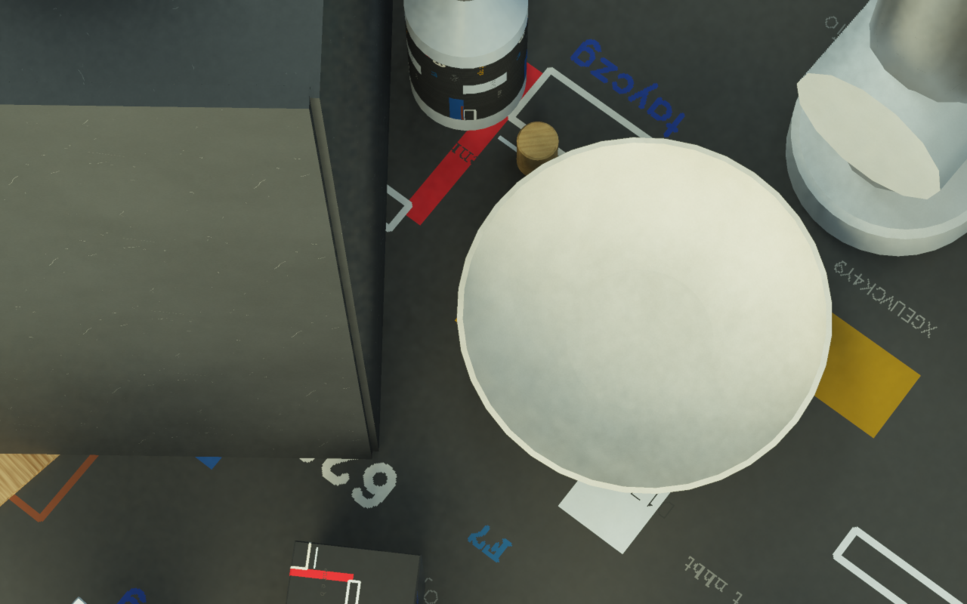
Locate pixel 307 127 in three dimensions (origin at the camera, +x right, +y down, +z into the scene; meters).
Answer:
(-0.063, -0.063, 0.938)

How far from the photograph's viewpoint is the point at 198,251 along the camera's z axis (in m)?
1.067

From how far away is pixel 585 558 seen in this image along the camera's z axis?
1360 mm

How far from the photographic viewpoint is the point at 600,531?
1.365 m

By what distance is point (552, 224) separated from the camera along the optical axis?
139.8 cm

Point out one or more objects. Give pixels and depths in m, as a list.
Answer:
- cylinder (536,146): 1.401 m

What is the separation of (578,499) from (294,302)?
295mm

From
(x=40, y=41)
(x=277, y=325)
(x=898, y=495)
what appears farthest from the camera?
(x=898, y=495)

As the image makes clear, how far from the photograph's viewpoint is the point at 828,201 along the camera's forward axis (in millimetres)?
1386

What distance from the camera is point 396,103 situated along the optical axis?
4.730 feet

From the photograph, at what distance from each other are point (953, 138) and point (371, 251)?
289mm

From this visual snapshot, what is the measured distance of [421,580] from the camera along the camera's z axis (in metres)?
1.316

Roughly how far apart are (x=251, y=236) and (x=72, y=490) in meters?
0.369

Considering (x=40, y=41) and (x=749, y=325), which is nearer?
(x=40, y=41)

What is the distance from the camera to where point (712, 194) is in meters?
1.394

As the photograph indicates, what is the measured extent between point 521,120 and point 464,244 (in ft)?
0.260

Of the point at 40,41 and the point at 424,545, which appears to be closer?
the point at 40,41

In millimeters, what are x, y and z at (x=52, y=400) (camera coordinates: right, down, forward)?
(-211, 48, 1279)
